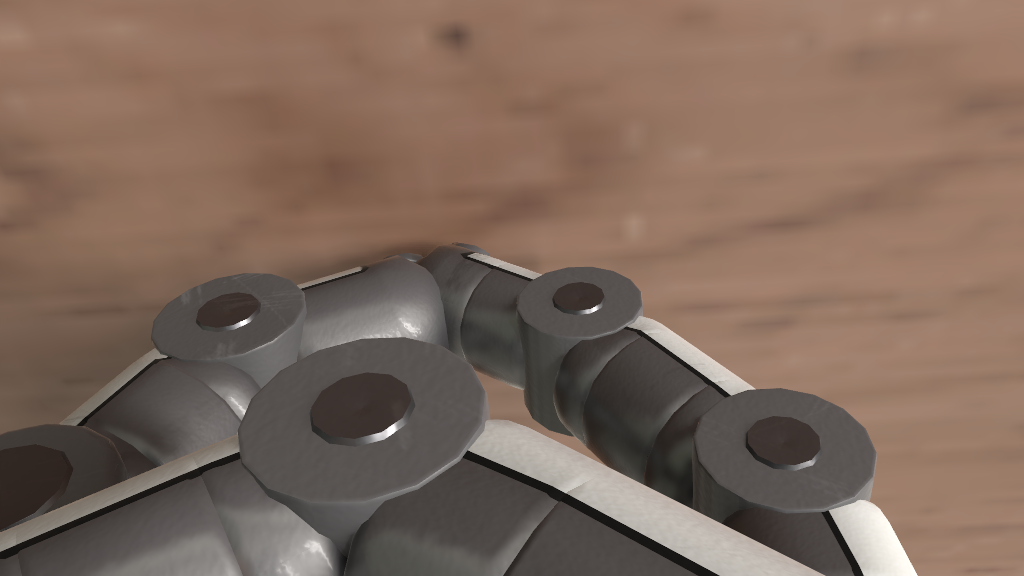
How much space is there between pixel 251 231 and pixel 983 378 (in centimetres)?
12.3

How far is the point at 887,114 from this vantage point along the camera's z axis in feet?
0.398

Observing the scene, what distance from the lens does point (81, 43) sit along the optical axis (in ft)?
0.380

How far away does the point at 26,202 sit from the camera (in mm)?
132

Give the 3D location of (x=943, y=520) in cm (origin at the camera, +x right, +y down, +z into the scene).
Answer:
(8.6, 4.6, 18.1)

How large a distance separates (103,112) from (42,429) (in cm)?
4.7

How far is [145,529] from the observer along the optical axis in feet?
0.184

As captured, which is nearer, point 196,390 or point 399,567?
point 399,567

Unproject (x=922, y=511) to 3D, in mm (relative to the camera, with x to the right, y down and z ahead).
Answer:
(81, 44, 179)

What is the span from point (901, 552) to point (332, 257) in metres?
0.089

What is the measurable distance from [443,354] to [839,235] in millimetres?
86

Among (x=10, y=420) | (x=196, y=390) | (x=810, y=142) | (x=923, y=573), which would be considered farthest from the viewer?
(x=923, y=573)

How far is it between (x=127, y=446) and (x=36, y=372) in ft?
0.235

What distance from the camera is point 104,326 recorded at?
148mm

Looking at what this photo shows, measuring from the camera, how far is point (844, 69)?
0.384ft

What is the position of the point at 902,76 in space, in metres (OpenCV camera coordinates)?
(0.051, -0.027, 0.118)

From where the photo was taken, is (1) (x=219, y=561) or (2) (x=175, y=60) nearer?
(1) (x=219, y=561)

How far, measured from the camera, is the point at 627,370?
10.2cm

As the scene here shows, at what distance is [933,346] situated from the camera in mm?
149

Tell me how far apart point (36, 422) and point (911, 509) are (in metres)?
0.166

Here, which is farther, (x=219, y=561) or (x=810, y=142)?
(x=810, y=142)

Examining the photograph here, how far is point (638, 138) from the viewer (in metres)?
0.124

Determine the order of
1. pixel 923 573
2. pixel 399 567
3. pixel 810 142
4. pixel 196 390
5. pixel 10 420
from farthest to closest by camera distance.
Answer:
pixel 923 573
pixel 10 420
pixel 810 142
pixel 196 390
pixel 399 567
